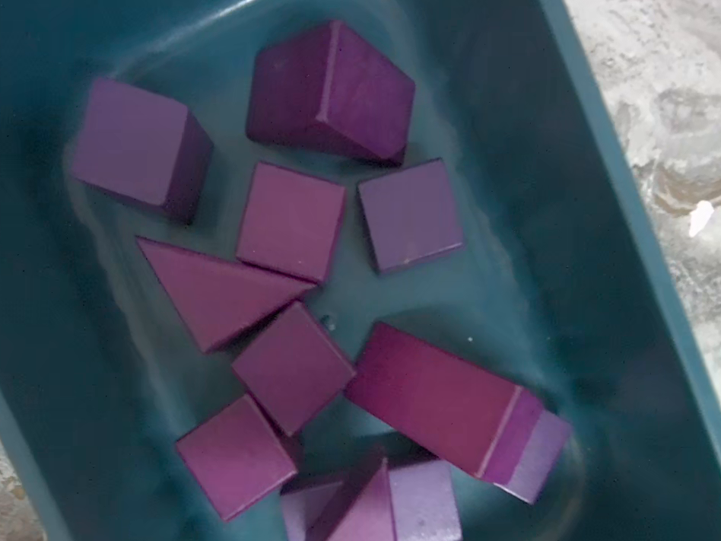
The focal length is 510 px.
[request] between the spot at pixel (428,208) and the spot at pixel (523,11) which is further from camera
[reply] the spot at pixel (428,208)
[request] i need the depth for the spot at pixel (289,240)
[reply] approx. 15.9 centimeters
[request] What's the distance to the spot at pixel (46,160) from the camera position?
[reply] approx. 18.2 centimeters
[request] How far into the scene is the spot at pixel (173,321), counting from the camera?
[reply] approx. 18.4 centimeters
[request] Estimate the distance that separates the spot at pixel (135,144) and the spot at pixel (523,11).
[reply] approx. 11.2 centimeters
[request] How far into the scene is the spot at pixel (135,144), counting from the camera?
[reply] approx. 15.9 centimeters
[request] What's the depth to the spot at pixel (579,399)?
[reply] approx. 17.8 centimeters
